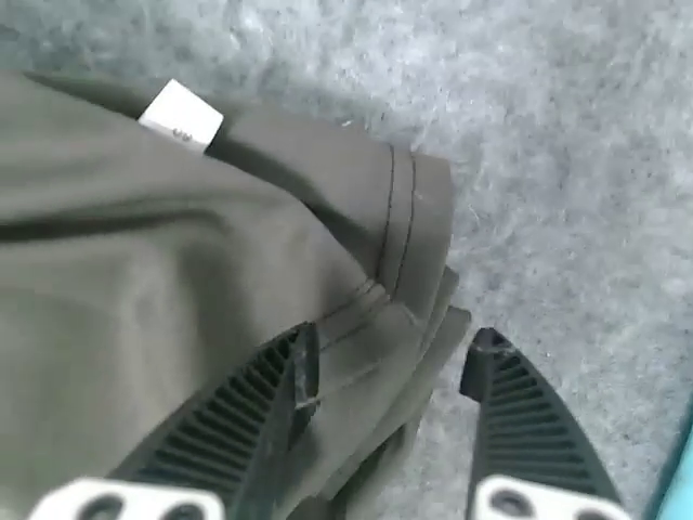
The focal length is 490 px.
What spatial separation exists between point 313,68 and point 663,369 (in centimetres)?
17.7

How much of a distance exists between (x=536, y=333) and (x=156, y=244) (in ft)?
0.46

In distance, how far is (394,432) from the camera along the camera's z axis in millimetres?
160

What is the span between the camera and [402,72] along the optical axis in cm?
15.9

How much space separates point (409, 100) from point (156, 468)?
0.423 feet

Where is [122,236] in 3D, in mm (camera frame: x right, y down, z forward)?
(-57, -6, 120)

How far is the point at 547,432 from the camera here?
3.53 inches

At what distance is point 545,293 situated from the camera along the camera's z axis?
0.18m

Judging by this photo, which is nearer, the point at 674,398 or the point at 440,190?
the point at 440,190

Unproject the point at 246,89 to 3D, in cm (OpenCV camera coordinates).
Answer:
(-3.5, -5.4, 15.5)

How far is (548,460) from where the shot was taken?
8.3 cm

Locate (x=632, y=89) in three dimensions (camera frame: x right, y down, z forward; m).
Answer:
(0.095, -0.059, 0.168)

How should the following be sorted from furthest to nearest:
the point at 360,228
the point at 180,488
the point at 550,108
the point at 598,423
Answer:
the point at 598,423 > the point at 550,108 > the point at 360,228 > the point at 180,488

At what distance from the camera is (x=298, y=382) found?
118 mm

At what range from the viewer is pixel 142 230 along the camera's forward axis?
0.12 meters

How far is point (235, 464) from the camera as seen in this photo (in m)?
0.09

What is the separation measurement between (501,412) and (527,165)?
103 mm

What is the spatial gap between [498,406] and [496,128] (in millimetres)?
103

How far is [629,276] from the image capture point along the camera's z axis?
185mm

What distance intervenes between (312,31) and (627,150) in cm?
11.6

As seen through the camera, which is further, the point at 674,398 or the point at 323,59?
the point at 674,398

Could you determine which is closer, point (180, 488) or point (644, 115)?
point (180, 488)

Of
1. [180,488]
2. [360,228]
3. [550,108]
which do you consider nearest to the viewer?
[180,488]
